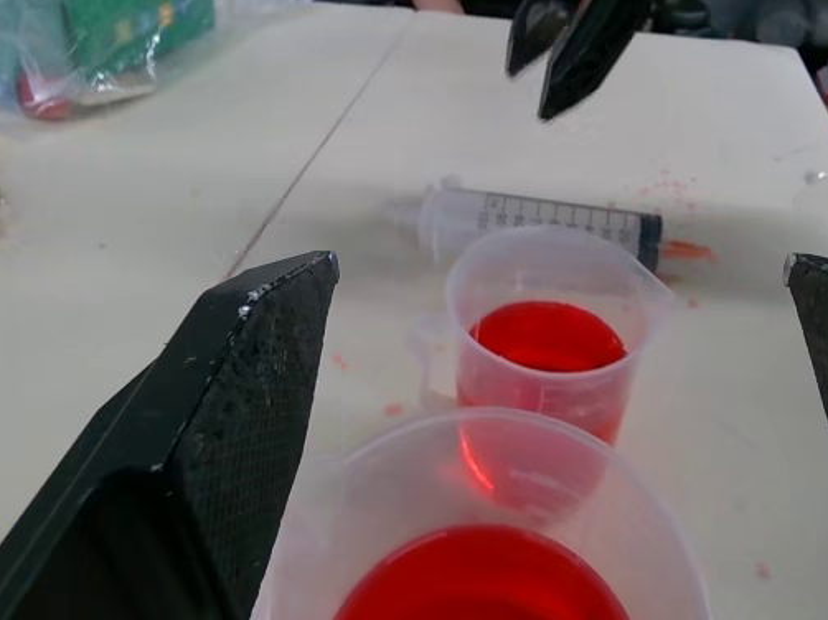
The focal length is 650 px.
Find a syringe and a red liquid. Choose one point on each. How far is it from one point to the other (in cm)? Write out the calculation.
Syringe: pixel (451, 216), depth ≈ 36.1 cm
Red liquid: pixel (461, 571), depth ≈ 18.4 cm
Gap in the image plane ≈ 10.6 cm
Depth gap = 36.1 − 18.4 = 17.7 cm
Straight-line distance = √(gap in the image plane² + depth gap²) = √(10.6² + 17.7²) = 20.6 cm
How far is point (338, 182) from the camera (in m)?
0.426
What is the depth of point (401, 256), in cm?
37.1
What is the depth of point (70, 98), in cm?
45.3
